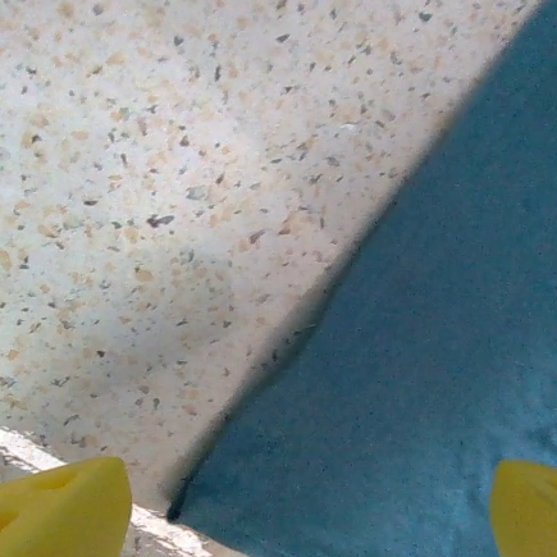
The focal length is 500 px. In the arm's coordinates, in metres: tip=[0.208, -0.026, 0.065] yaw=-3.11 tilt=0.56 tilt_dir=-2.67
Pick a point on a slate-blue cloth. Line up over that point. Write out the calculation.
Slate-blue cloth: pixel (520, 314)
Going straight down, the gripper lands at: (212, 382)
Offset right in the picture ≈ 0.116 m
Offset up in the picture ≈ 0.006 m
Picture right, in the arm's axes = (cos(yaw), sin(yaw)) = (cos(-3.11), sin(-3.11)) = (-1.000, -0.032)
Picture up, in the arm's axes = (-sin(yaw), cos(yaw)) = (0.032, -1.000)
Move = offset right × picture right + offset up × picture up = 0.116 × (-1.000, -0.032) + 0.006 × (0.032, -1.000) = (-0.116, -0.010) m
Target = tip + move = (0.208, -0.026) + (-0.116, -0.010) = (0.092, -0.036) m
Distance to move = √((-0.116)² + (-0.010)²) = 0.116 m
Lined up before the move (within 0.02 m)? 0.116 ≥ 0.02, so no
